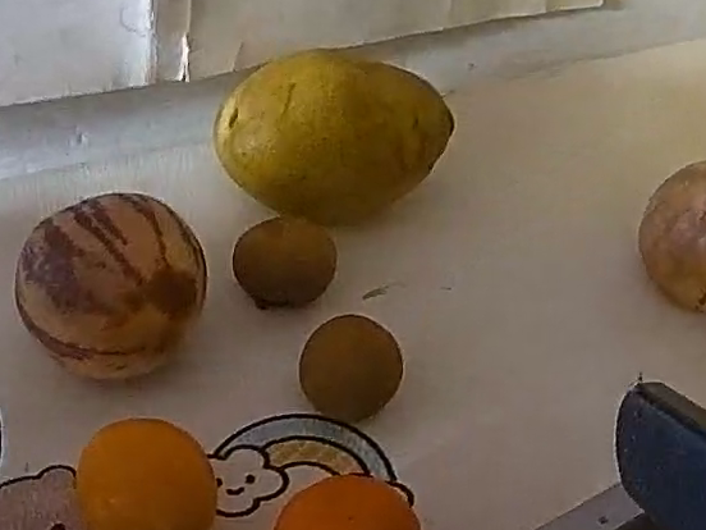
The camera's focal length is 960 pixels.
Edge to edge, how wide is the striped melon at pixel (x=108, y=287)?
4.8 cm
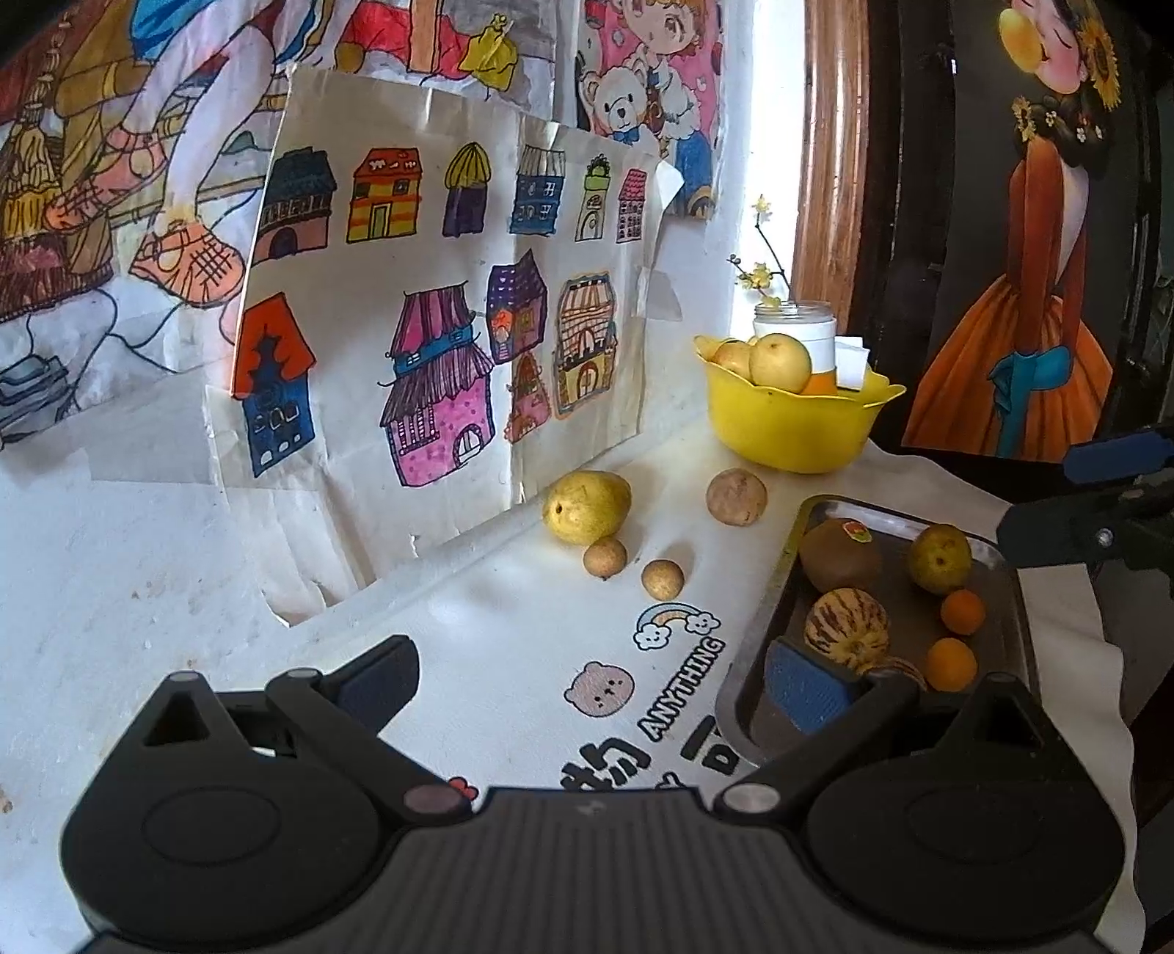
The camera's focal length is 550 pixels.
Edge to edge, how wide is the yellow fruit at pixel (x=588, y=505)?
5.9 cm
